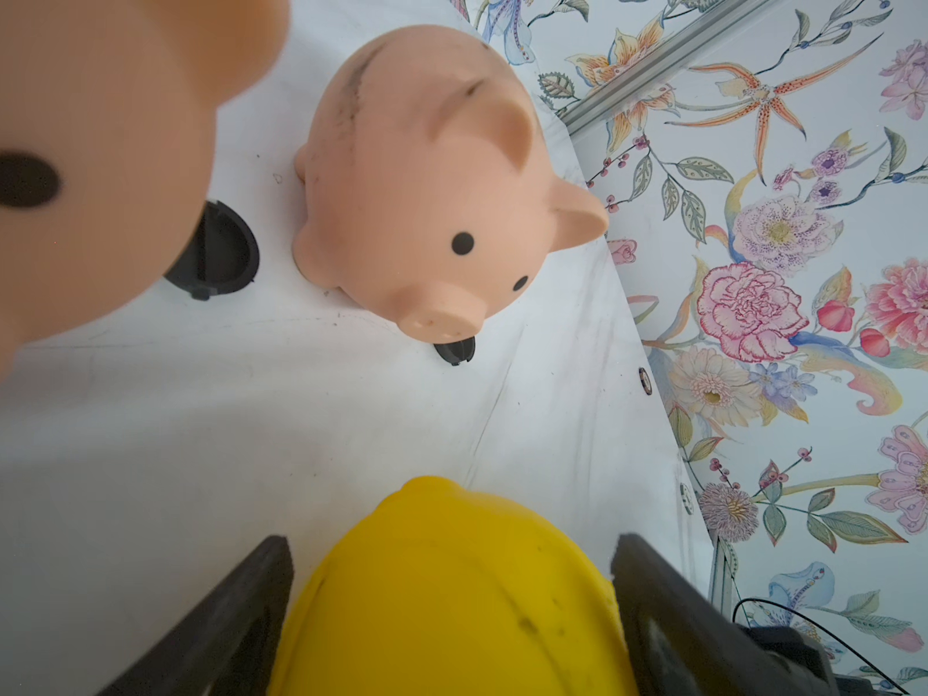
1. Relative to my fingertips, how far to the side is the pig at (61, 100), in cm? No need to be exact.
left 5 cm
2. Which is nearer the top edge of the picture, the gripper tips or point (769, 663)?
the gripper tips
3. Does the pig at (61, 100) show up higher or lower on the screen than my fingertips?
higher
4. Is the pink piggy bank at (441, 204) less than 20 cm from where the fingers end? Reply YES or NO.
YES
